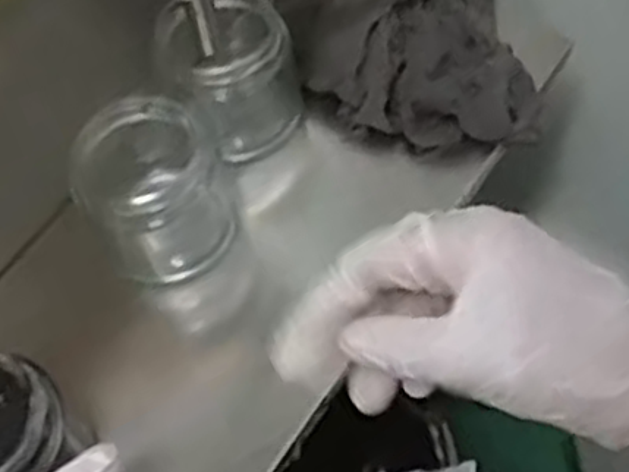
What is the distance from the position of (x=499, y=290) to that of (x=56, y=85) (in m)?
0.318

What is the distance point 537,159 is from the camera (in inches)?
29.13

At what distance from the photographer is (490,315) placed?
1.023ft

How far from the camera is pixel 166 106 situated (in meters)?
0.468

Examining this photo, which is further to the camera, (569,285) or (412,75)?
(412,75)

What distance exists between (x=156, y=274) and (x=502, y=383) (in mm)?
235

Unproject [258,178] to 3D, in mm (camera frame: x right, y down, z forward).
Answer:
(-30, -31, 553)

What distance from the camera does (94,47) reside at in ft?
1.838

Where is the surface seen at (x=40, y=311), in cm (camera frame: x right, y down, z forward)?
(-13.3, 3.7, 51.1)

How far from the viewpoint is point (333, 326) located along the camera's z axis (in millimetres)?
354

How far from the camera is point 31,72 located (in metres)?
0.537

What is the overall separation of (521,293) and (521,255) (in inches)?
0.48

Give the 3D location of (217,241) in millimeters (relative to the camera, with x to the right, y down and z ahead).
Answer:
(-47, 3, 508)

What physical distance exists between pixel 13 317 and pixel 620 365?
1.029 ft

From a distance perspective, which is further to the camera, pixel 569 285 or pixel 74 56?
pixel 74 56

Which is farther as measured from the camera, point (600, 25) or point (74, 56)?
point (600, 25)

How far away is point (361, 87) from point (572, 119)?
0.836ft

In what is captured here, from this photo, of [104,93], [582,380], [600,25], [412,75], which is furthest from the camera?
[600,25]

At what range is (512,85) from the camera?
509mm

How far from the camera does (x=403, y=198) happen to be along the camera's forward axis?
513 mm

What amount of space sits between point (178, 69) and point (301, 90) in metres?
0.076

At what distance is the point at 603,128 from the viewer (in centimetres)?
70.4

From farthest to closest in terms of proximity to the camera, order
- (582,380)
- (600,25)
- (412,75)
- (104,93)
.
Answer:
(600,25)
(104,93)
(412,75)
(582,380)
